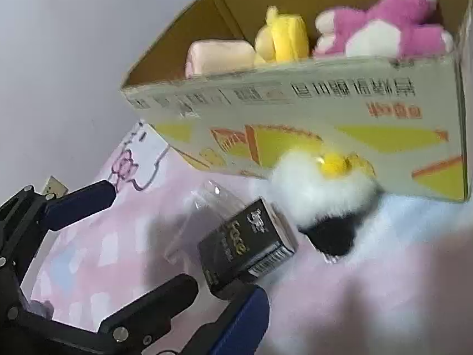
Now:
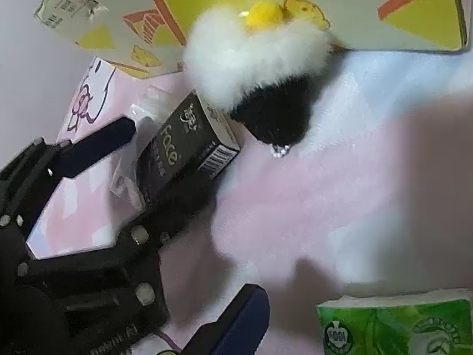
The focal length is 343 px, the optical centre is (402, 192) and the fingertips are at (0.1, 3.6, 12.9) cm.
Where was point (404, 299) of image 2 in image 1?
out of view
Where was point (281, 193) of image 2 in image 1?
[329, 289]
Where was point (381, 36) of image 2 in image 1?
[410, 187]
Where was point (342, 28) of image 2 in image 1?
[384, 179]
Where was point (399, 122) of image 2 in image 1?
[418, 247]
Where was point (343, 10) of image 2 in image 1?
[388, 169]
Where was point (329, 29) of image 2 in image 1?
[375, 178]
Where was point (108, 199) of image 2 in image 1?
[155, 263]
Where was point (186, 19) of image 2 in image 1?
[272, 150]
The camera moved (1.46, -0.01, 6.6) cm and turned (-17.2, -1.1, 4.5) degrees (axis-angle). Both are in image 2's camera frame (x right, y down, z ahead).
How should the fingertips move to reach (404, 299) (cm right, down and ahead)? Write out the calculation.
Match in image 1: out of view, so can't triangulate
Depth ≈ 11.0 cm
Right of the camera ≈ 0.0 cm
Down from the camera ≈ 3.6 cm
From the fingertips = (right, down, depth) − fingertips = (0.0, 3.6, 11.0) − (0.1, 3.6, 12.9) = (-0.1, 0.0, -1.9) cm
Between the fingers? yes
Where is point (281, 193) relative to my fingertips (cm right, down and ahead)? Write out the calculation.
Match in image 1: (329, 289)
Lens distortion: small
Without the rotation = (329, 289) rotated by (17.2, 1.1, -4.5) degrees = (342, 188)
Parallax in x = 342 − 281 = 61 px
Pixels from centre = 342 − 402 = -60 px
Depth = (focal length × move right − pixels from centre × move ahead) / parallax = (343 × 1.46 − (-60) × 6.6) / 61 = (500.78 − (-396)) / 61 = 896.78 / 61 = 14.7 cm
Right of the camera ≈ -5.4 cm
Down from the camera ≈ 0.1 cm
From the fingertips = (right, down, depth) − fingertips = (-5.4, 0.1, 14.7) − (0.1, 3.6, 12.9) = (-5.5, -3.5, 1.8) cm
Between the fingers? no
